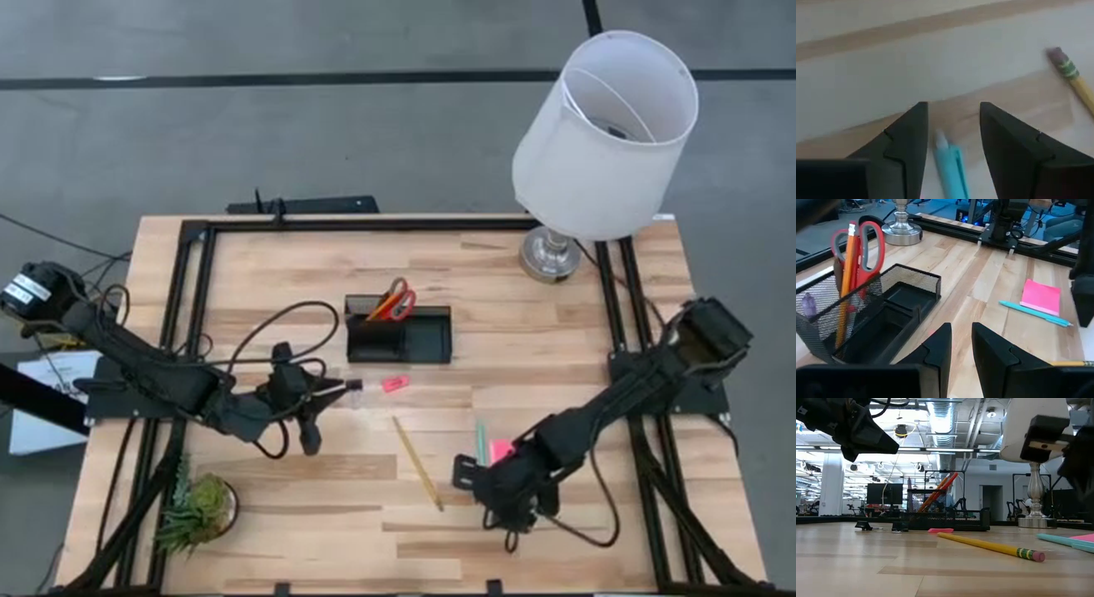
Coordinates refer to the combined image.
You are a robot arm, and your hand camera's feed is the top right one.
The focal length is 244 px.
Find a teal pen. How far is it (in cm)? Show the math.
Position in the image: (948, 164)
Endpoints: (937, 169), (963, 164)
Apparent span = √((963 − 937)² + (169 − 164)²) = 26 px
Physical span ≈ 1.4 cm
Distance from the camera = focal length × physical span / apparent span = 244 × 1.4 / 26 = 13.1 cm
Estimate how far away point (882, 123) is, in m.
0.119
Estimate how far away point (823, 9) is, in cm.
11.2
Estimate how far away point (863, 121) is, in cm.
11.7
